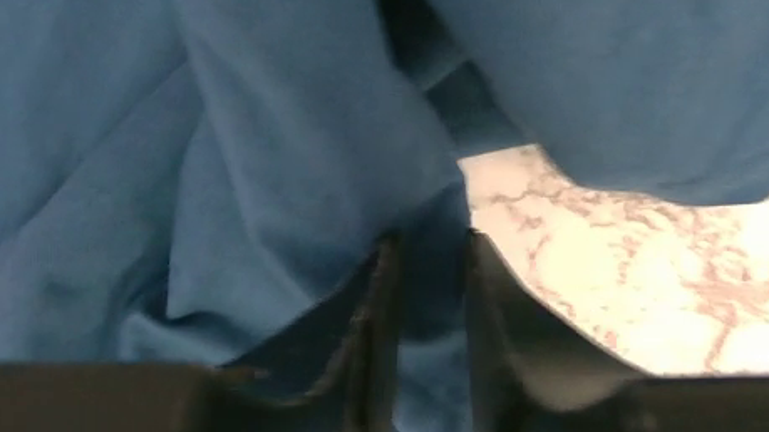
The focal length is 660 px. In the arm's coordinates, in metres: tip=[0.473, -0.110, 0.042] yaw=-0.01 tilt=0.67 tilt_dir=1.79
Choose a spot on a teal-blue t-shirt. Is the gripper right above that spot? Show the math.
Teal-blue t-shirt: at (228, 64)
Spot straight below the gripper: (430, 249)
Error right in the picture ≈ -0.040 m
Error up in the picture ≈ 0.043 m
Picture right, in the arm's axes = (cos(yaw), sin(yaw)) = (cos(-0.01), sin(-0.01)) = (1.000, -0.010)
Picture up, in the arm's axes = (-sin(yaw), cos(yaw)) = (0.010, 1.000)
Move = error right · picture right + error up · picture up = -0.040 · (1.000, -0.010) + 0.043 · (0.010, 1.000) = (-0.040, 0.043) m
New position = tip + move = (0.473, -0.110) + (-0.040, 0.043) = (0.433, -0.067) m
Distance to move = √((-0.040)² + 0.043²) = 0.059 m
Lined up (within 0.02 m)? 0.059 ≥ 0.02, so no
